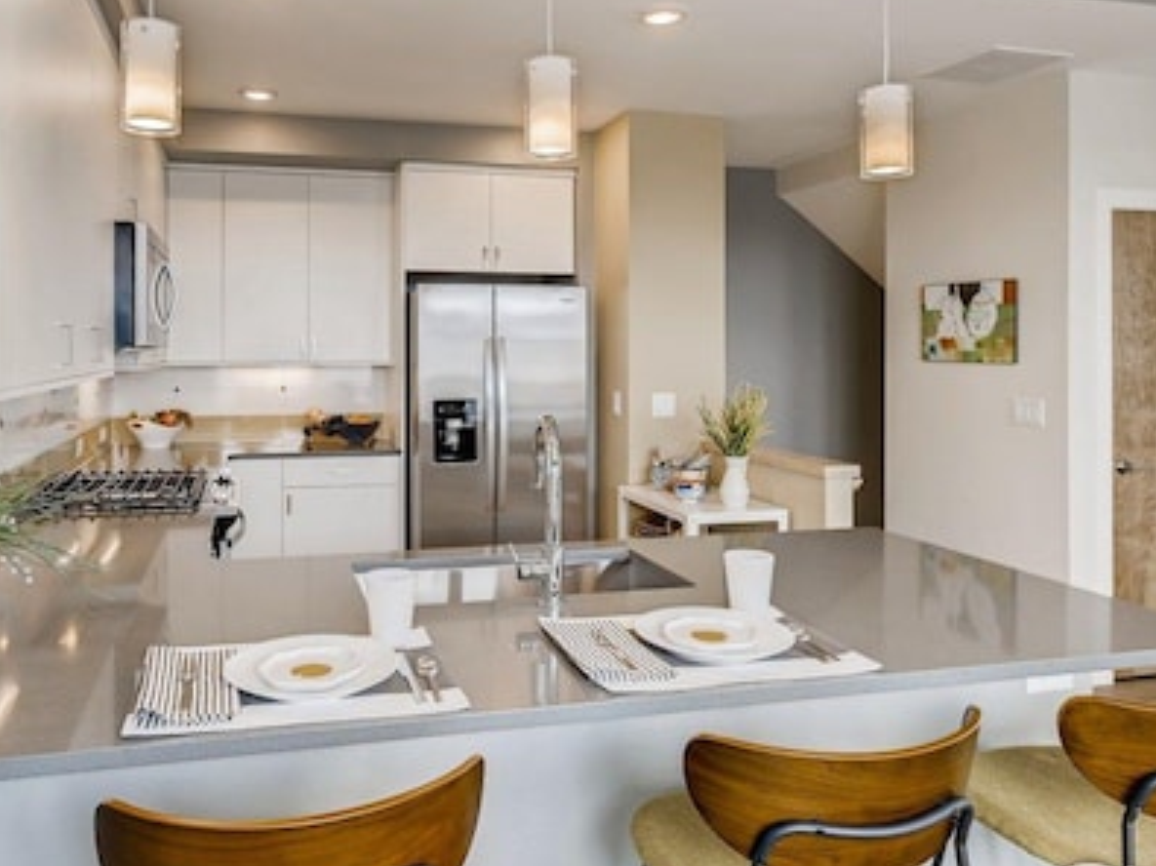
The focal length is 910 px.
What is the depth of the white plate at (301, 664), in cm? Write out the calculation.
Edge pixels: (225, 674), (398, 660)
Real size ≈ 27.2 cm
Size in pixels = √((398 - 225)² + (674 - 660)²) = 174 px
Depth = focal length × real size / size in pixels = 910 × 27.2 / 174 = 142.3 cm
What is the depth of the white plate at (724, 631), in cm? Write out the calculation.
Edge pixels: (635, 635), (794, 635)
Real size ≈ 27.7 cm
Size in pixels = 794 - 635 = 159 px
Depth = focal length × real size / size in pixels = 910 × 27.7 / 159 = 158.5 cm
